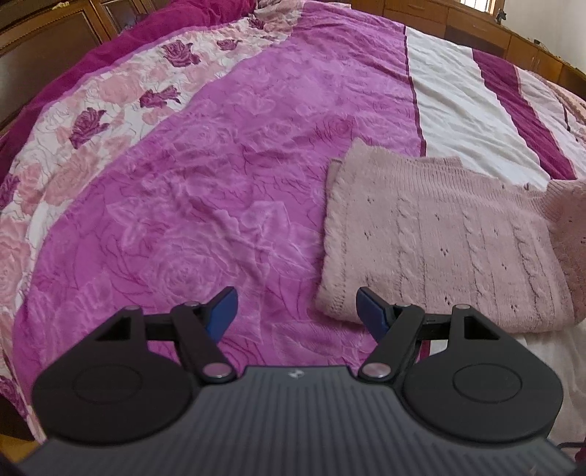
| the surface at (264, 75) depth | 51.2 cm |
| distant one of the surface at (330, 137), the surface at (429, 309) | the surface at (330, 137) |
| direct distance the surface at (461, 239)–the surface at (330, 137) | 22.1 cm |
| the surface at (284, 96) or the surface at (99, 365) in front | the surface at (99, 365) |
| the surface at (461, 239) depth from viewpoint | 24.1 cm |
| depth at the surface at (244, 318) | 19.7 cm |
